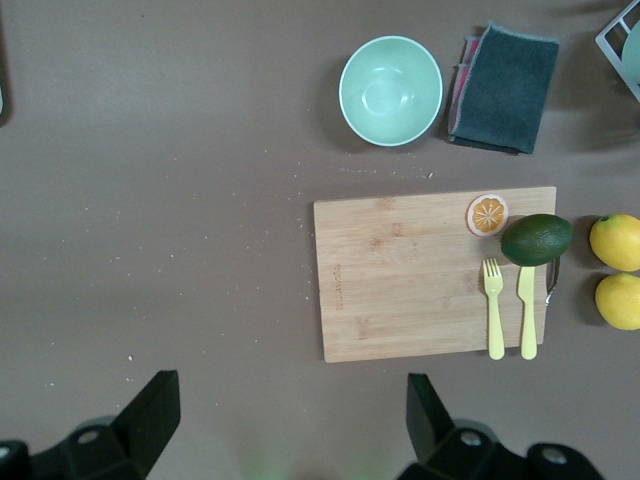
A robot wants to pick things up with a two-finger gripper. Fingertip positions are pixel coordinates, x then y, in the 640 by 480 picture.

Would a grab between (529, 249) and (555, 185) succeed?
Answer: No

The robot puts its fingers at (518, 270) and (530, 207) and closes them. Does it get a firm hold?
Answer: Yes

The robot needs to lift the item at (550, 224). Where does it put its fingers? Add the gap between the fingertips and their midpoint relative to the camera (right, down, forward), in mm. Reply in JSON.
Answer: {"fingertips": [[516, 270], [551, 207]], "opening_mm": 90, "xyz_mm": [272, -3, 496]}

